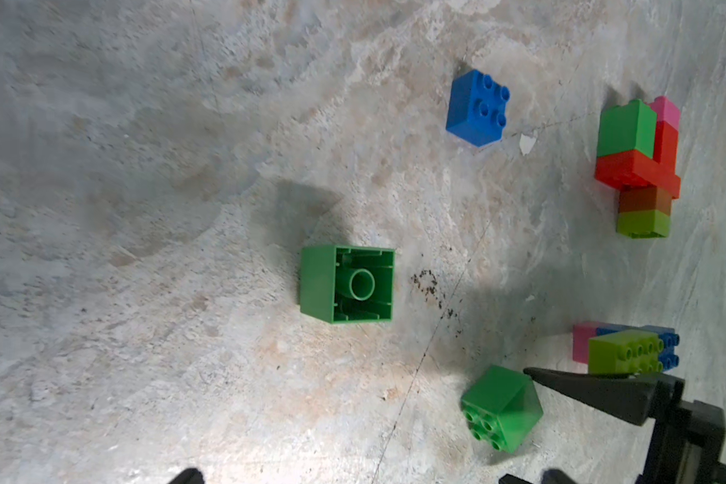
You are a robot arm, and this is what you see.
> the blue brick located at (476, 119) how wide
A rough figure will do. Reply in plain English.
In reality, the blue brick located at (476, 119) is 4 cm wide.
